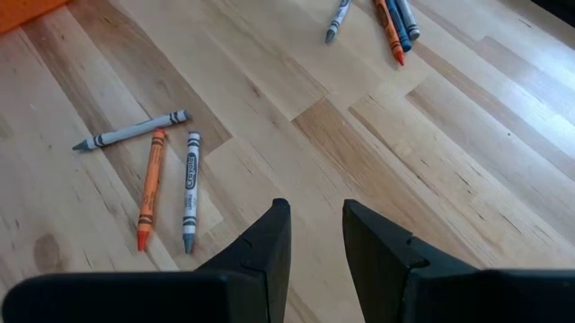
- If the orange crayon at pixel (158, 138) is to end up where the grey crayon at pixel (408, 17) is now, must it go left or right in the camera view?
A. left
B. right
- B. right
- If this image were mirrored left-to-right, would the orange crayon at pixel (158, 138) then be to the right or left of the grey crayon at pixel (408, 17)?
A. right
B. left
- A. right
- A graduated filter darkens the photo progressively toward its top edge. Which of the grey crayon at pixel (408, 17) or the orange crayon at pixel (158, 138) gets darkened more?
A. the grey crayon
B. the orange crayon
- A. the grey crayon
